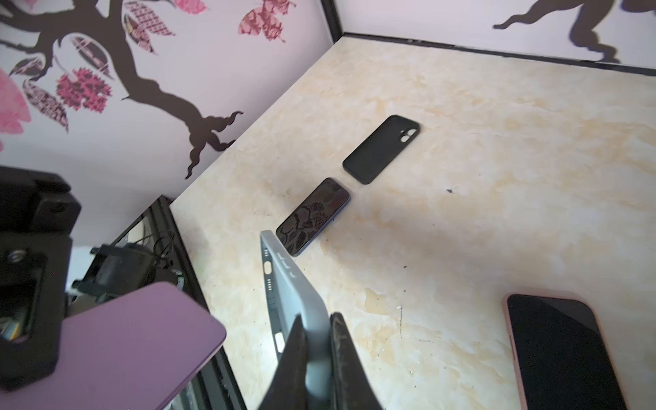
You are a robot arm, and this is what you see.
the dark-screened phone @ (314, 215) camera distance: 41.8 cm
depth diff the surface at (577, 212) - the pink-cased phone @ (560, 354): 5.8 cm
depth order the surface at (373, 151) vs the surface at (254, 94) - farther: The surface at (254, 94)
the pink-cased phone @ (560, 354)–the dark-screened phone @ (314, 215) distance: 33.0 cm
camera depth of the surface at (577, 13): 37.1 cm
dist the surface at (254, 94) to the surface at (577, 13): 70.5 cm
